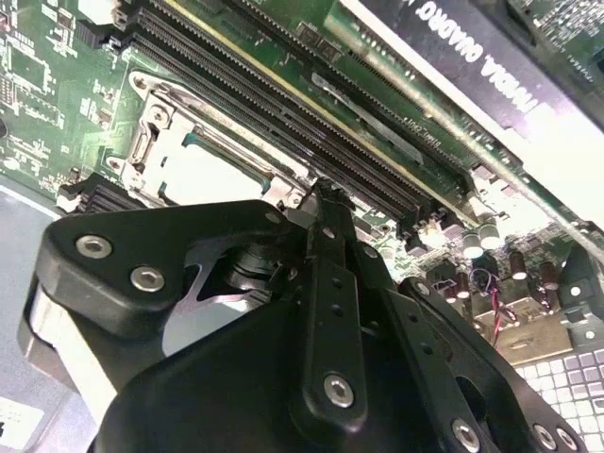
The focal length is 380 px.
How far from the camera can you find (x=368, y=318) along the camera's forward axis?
0.099m

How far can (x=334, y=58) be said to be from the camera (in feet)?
0.421

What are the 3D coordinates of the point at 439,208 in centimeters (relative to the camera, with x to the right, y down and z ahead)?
(5.6, -0.7, 15.1)

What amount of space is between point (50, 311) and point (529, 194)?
0.092 m

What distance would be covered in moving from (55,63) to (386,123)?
139 millimetres

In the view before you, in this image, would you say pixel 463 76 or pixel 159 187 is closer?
pixel 463 76

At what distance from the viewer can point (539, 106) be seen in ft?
0.191

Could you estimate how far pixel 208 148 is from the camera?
0.532 feet

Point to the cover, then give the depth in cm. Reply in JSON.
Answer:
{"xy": [152, 142], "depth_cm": 16.7}

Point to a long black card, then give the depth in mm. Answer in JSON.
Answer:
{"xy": [490, 56], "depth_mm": 55}

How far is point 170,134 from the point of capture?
160 mm

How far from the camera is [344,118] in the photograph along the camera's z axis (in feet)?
0.369

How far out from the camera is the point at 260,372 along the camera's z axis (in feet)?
0.219

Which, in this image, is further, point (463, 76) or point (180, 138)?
point (180, 138)

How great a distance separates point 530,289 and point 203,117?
169 mm

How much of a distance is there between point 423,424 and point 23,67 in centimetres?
19.8

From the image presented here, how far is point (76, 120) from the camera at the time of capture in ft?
0.573

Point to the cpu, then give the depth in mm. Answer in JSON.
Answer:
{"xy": [212, 175], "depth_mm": 170}

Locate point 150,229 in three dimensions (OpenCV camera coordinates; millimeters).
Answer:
(-33, 1, 82)

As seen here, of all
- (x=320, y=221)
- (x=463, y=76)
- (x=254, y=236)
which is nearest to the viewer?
(x=463, y=76)
